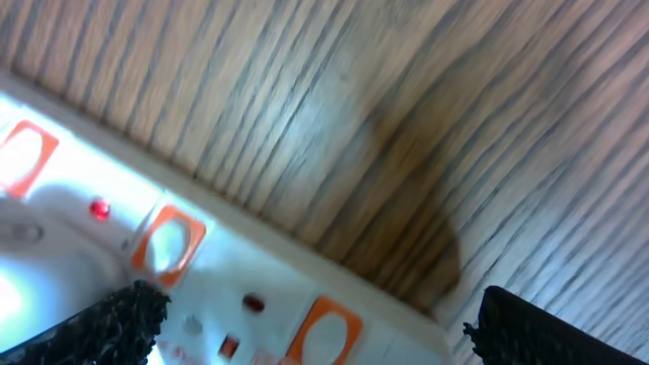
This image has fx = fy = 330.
Question: Estimate the vertical offset, in the gripper frame, from the end-effector axis to the small red light at (99, 206).
A: up: 23 mm
B: down: 23 mm
Answer: A

Question: gripper has to go right for the small red light at (99, 206)?
A: No
B: Yes
Answer: A

Question: How far does the camera sit from the small red light at (99, 206)?
A: 99 mm
B: 44 mm
C: 66 mm
D: 148 mm
Answer: A

